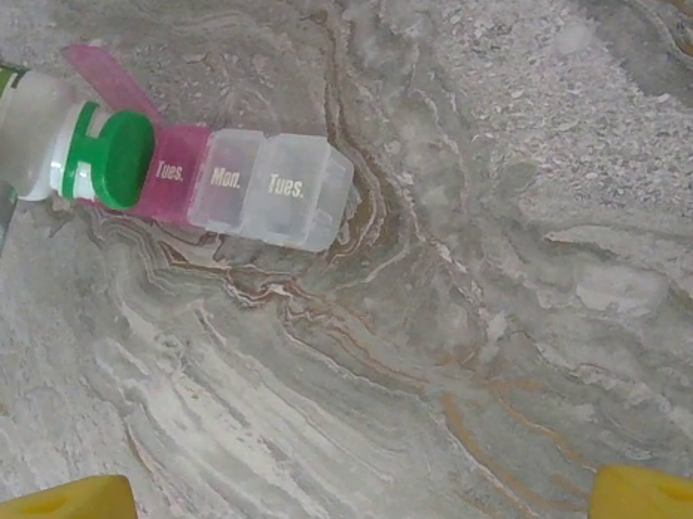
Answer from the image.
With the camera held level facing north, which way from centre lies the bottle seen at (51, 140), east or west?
west
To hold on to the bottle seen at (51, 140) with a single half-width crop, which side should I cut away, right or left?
right
